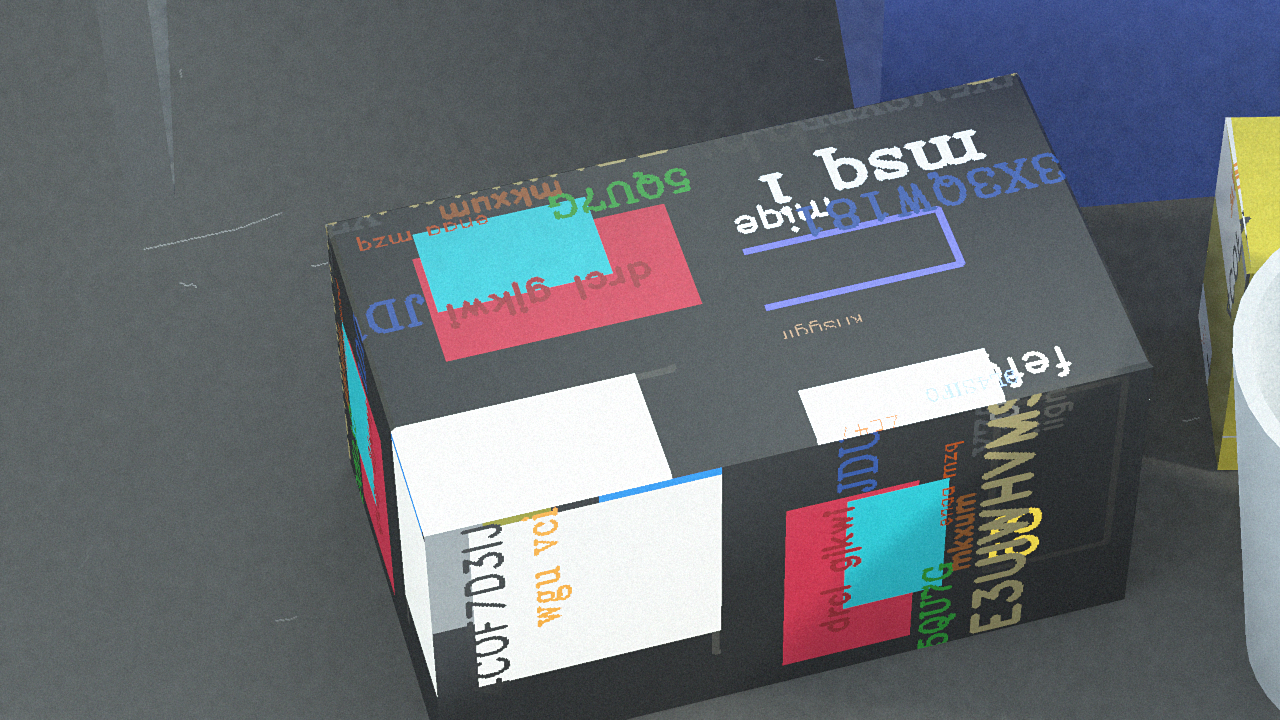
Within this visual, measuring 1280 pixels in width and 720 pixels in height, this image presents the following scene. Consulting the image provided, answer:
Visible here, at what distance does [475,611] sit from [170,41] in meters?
0.190

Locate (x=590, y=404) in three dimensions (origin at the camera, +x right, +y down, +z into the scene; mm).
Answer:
(-8, 7, 731)

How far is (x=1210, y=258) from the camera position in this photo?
31.88 inches

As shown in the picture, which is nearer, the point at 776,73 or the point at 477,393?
the point at 477,393

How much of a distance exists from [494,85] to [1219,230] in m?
0.156

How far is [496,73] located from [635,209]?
4.75 inches

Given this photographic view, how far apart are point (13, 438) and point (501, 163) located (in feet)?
0.368

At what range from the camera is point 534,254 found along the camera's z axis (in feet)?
2.468

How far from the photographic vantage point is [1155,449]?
2.657 feet

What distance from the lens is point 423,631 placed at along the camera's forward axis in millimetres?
749

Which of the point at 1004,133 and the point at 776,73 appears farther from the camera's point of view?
the point at 776,73

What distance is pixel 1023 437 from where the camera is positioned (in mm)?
741

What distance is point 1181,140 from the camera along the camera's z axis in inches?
32.89

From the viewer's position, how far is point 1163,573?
79.2 cm

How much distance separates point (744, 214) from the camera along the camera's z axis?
0.757m

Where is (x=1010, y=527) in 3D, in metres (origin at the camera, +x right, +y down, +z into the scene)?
(0.064, 0.029, 0.760)

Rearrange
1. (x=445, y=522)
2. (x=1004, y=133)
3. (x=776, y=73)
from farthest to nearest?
(x=776, y=73), (x=1004, y=133), (x=445, y=522)
